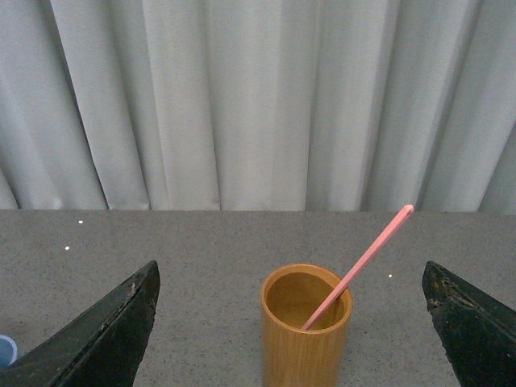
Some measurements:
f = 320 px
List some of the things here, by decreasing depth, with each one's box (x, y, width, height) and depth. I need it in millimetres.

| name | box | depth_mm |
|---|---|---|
| gray curtain | [0, 0, 516, 214] | 534 |
| orange cup | [260, 264, 92, 123] | 267 |

